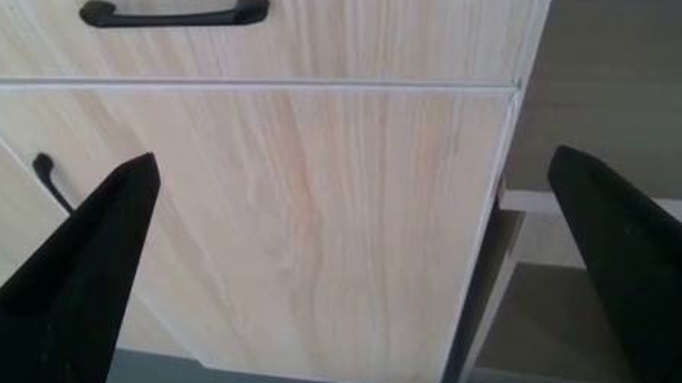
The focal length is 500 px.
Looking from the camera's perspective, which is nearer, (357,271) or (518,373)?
(357,271)

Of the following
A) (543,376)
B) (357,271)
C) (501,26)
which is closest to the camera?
(501,26)

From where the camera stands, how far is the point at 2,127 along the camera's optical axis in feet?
1.38

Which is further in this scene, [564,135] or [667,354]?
[564,135]

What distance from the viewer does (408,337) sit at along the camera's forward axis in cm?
69.9

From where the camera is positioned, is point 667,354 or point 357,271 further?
point 357,271

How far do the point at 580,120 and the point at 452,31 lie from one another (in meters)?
0.22

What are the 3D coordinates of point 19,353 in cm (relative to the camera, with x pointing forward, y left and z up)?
(7.4, 5.0, -2.5)

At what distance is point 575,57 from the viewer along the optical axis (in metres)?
0.51

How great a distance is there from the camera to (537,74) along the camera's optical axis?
499 mm

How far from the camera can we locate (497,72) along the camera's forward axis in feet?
1.07

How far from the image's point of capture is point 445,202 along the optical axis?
442 millimetres

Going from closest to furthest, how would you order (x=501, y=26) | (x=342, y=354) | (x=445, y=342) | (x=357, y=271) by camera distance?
(x=501, y=26) → (x=357, y=271) → (x=445, y=342) → (x=342, y=354)

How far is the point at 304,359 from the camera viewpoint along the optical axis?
82.2cm

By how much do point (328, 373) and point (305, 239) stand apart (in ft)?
1.44

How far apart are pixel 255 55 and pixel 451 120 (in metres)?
0.14

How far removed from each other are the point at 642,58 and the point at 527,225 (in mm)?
202

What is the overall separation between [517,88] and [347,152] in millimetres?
134

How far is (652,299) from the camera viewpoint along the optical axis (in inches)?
3.76

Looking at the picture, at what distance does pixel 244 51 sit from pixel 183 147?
12.2cm

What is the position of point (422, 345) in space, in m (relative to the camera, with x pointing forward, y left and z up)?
(0.720, -0.113, -0.218)

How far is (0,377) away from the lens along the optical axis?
0.07 m

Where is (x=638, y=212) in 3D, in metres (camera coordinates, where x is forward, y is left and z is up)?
(0.104, -0.059, -0.004)
